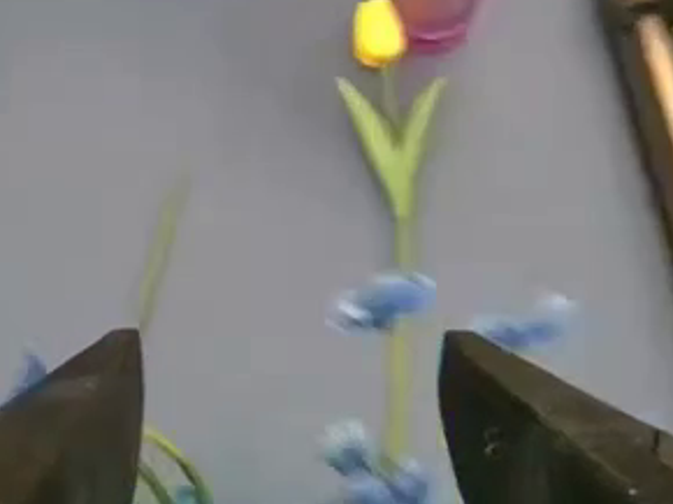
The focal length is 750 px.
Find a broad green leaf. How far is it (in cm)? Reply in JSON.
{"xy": [370, 128], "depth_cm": 52.4}
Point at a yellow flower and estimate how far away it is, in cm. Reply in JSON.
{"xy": [377, 15], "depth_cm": 53.2}
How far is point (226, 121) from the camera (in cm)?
54.5
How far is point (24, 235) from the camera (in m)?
0.512
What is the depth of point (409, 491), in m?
0.226
